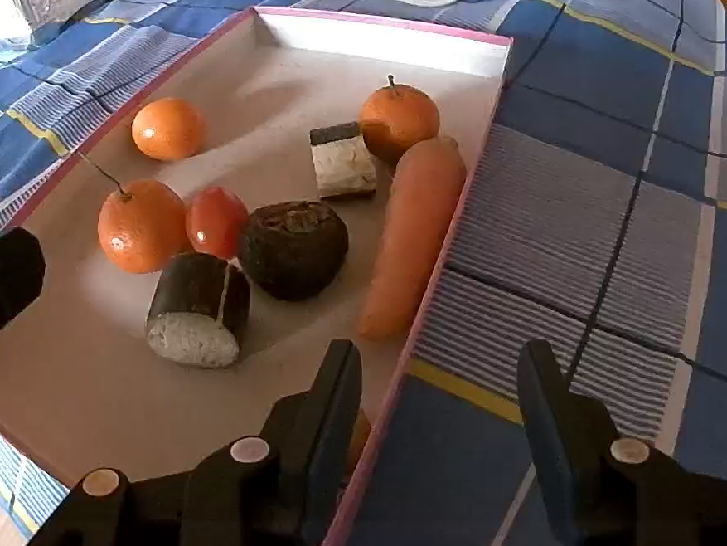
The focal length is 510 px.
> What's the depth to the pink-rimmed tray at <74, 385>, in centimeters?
15.0cm
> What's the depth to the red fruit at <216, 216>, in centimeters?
18.4cm
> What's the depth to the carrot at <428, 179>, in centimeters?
19.8cm
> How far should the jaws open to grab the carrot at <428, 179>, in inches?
0.9in
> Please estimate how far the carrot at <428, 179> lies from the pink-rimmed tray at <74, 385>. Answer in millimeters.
163mm
